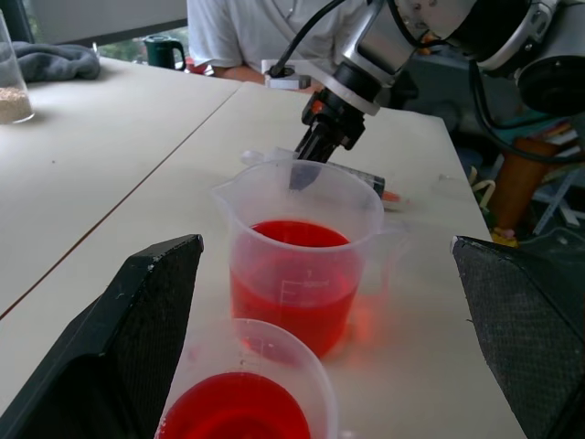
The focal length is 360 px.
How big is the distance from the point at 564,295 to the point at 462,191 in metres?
0.433

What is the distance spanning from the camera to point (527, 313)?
0.224 ft

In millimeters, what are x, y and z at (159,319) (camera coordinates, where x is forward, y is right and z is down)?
(71, -27, 20)

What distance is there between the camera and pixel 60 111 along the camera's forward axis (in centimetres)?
49.8

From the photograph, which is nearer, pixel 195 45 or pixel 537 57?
pixel 537 57

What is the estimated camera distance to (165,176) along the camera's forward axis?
40.1 cm

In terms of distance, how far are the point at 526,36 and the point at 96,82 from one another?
0.613 m

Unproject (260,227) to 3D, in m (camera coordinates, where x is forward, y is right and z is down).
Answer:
(0.258, -0.024, 0.004)

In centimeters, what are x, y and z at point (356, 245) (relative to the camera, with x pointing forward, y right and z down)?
(19.2, 3.3, 1.3)

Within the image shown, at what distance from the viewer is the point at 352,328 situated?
272 millimetres

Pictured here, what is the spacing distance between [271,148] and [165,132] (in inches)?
5.70

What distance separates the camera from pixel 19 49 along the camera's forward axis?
1.888ft

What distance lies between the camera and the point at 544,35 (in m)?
0.269

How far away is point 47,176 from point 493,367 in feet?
1.415

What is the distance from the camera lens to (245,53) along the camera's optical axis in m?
0.941

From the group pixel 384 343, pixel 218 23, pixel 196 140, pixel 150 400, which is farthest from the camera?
pixel 218 23

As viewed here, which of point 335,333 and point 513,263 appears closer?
point 513,263

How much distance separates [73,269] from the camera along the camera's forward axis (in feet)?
0.926

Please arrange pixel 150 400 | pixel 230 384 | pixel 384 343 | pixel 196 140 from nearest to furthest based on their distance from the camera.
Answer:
1. pixel 150 400
2. pixel 230 384
3. pixel 384 343
4. pixel 196 140

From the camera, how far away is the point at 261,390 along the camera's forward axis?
0.177 meters

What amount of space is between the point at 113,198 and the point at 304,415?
0.289 metres

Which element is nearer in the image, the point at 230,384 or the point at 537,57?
the point at 230,384

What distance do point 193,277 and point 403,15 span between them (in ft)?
0.903
